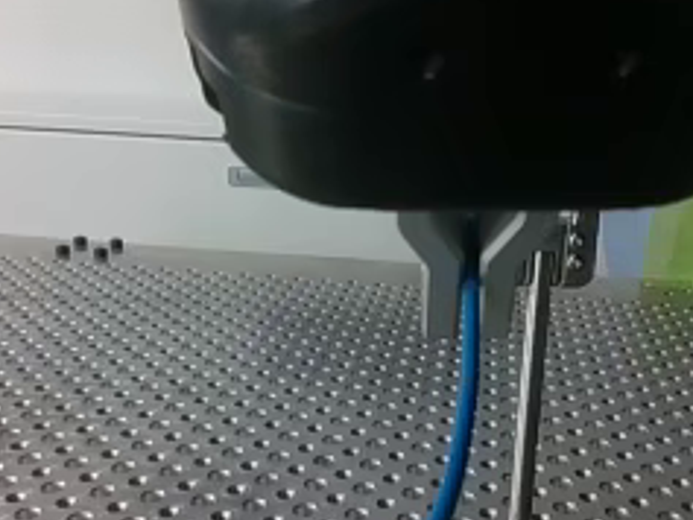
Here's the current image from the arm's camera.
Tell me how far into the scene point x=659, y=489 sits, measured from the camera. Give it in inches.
Approximately 14.1 in.
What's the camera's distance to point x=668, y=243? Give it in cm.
Approximately 66.7 cm.
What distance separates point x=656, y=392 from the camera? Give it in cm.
Approximately 45.6 cm.
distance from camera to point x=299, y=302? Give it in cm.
Approximately 59.1 cm.
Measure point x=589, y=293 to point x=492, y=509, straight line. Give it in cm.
Approximately 31.8 cm.
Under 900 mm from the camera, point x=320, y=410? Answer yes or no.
Yes.
